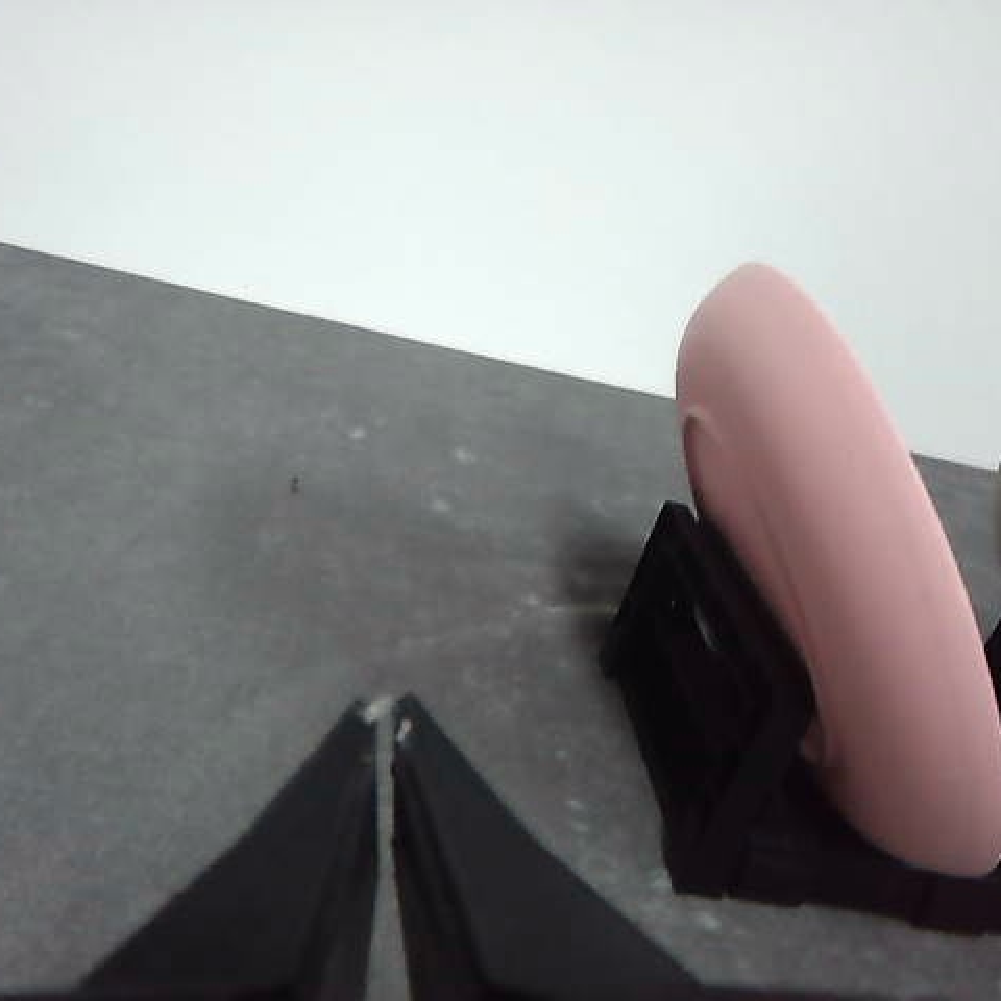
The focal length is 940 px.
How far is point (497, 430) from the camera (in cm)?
60.3
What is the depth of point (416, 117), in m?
0.65
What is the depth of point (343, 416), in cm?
56.6
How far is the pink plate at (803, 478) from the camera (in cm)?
26.1
